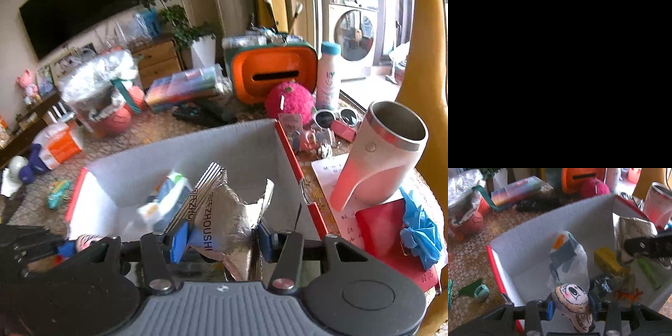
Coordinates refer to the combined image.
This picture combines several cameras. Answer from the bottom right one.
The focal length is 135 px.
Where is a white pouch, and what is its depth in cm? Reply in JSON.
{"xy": [568, 256], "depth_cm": 20.6}
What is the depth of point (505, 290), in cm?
14.2
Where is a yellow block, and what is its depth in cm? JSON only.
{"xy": [606, 259], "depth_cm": 24.5}
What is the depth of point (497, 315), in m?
0.075
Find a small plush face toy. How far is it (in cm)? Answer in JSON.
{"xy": [572, 308], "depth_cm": 11.3}
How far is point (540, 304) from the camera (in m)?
0.101
